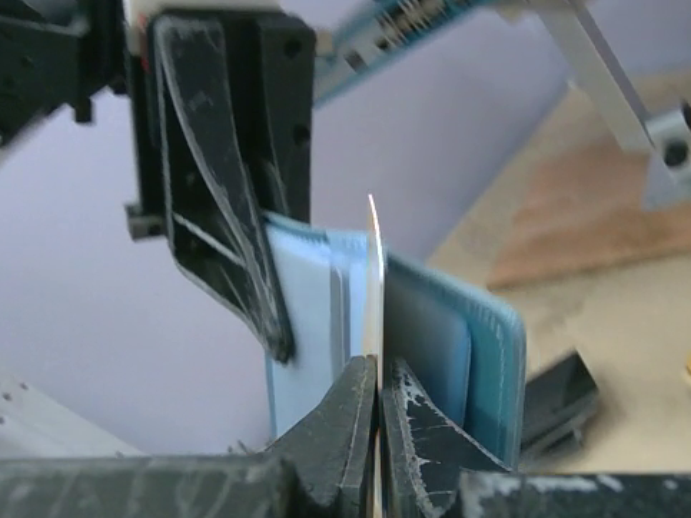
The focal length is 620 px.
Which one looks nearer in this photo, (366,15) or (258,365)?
(366,15)

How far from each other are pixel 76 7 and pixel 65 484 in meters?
0.318

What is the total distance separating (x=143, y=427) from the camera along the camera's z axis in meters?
0.785

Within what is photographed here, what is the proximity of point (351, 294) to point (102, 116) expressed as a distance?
62.8 cm

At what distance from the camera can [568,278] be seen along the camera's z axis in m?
0.610

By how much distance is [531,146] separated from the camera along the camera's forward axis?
2.858 feet

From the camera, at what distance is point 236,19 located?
22.9 centimetres

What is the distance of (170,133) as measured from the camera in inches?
9.35

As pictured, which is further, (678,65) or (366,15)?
(678,65)

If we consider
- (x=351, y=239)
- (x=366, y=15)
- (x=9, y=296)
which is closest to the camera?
(x=351, y=239)

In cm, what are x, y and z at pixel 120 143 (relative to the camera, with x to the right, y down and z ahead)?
(-25.6, -13.1, 73.1)

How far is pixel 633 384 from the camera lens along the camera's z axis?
0.469 m

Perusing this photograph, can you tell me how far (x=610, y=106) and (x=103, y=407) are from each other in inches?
25.80

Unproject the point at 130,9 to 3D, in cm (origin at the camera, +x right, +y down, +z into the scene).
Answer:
(-7.7, -9.0, 23.0)

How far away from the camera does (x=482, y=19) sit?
0.892 m

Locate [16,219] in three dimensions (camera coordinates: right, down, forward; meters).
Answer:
(-0.358, -0.043, 0.702)

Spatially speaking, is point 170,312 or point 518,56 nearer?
point 170,312

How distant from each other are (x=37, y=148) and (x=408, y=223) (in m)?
0.471

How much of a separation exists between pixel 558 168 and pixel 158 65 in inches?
24.44

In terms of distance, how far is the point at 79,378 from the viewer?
2.457 feet

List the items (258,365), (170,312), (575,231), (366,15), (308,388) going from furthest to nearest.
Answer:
(258,365), (170,312), (575,231), (366,15), (308,388)

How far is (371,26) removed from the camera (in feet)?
1.631

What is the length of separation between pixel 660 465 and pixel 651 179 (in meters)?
0.310
